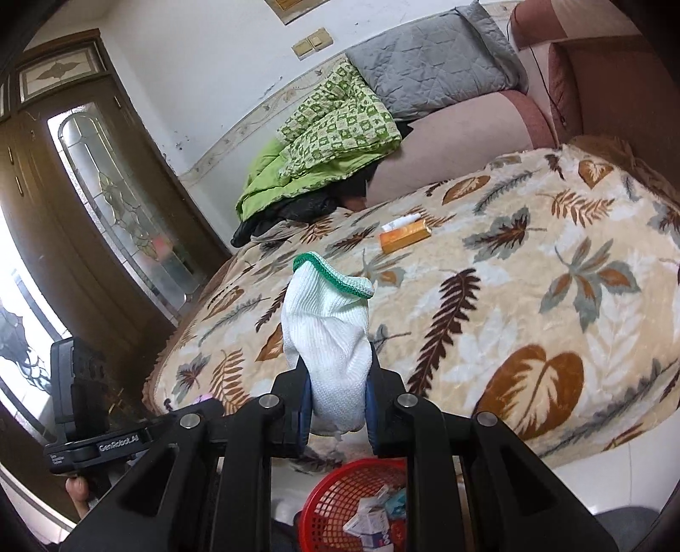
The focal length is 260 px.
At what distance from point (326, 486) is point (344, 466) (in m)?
0.04

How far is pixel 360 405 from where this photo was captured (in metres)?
0.10

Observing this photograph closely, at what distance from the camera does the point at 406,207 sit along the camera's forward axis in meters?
0.67

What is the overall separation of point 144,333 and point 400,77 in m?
1.48

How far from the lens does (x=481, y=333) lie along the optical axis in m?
0.27

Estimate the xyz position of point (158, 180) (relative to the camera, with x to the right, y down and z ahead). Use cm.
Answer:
(-101.8, -57.8, 113.3)

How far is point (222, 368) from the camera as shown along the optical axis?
0.48 m

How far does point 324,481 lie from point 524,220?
1.786ft

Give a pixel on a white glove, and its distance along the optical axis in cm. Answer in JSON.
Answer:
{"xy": [327, 336], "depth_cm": 10.6}

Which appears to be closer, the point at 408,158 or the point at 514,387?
the point at 514,387

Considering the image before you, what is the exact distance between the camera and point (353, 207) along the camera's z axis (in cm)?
89.6

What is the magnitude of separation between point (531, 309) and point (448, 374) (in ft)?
0.42

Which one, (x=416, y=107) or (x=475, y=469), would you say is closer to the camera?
(x=475, y=469)

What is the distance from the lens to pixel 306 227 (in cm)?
89.3

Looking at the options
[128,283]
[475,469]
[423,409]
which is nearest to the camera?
[475,469]

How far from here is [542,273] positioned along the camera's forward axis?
0.27 m

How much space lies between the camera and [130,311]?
908mm

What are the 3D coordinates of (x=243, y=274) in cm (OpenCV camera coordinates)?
(-33.8, -2.7, 88.5)
